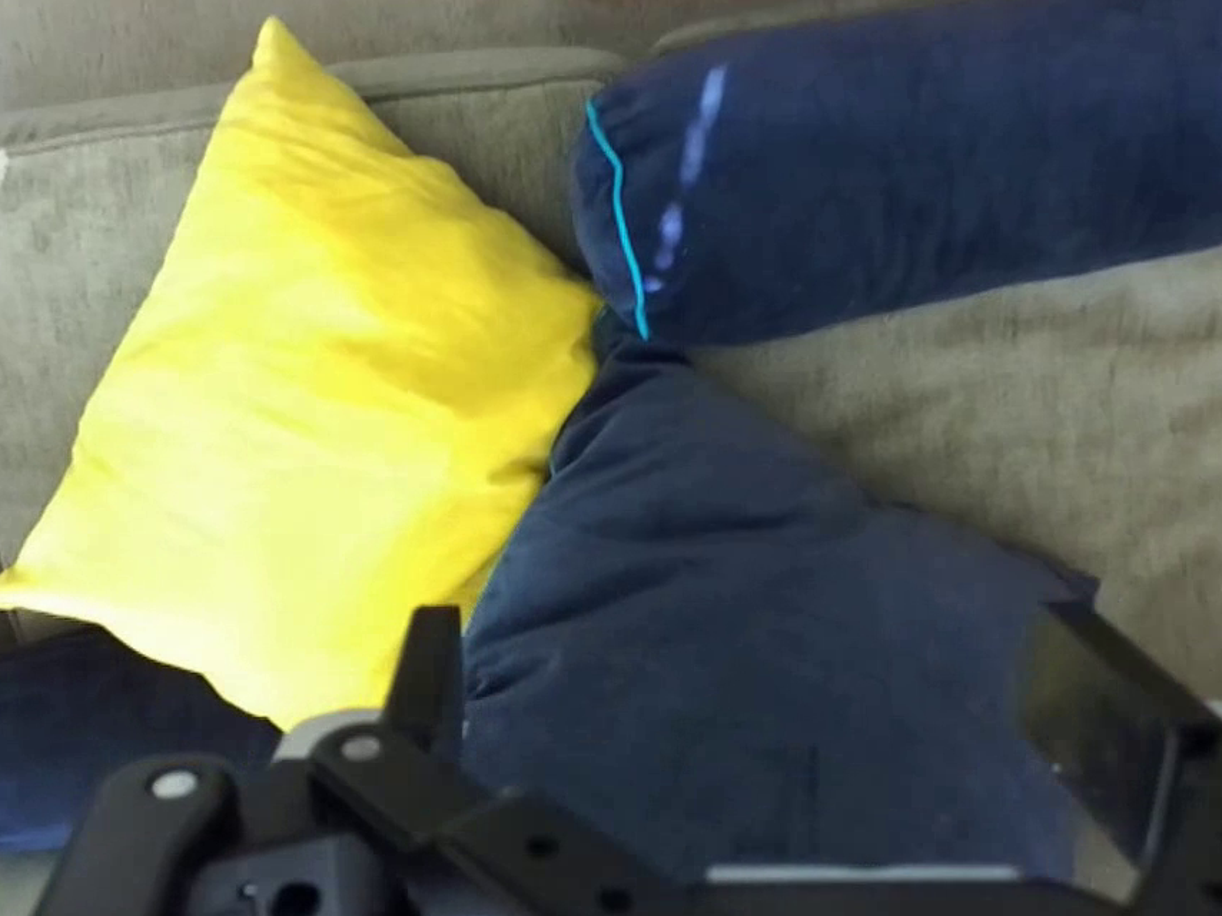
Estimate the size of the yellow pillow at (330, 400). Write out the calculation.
Real size ~ 36.0 cm
Endpoints: (198, 670), (445, 166)
Size in pixels = sqrt((445 - 198)**2 + (670 - 166)**2) = 561 px
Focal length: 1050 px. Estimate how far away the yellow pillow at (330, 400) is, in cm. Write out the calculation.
Depth = focal length * real size / size in pixels = 1050 * 36.0 / 561 = 67.4 cm
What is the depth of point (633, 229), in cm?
58.9
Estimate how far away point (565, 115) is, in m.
0.718
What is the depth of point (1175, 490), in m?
0.734
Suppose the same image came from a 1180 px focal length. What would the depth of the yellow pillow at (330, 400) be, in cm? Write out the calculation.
Depth = focal length * real size / size in pixels = 1180 * 36.0 / 561 = 75.7 cm
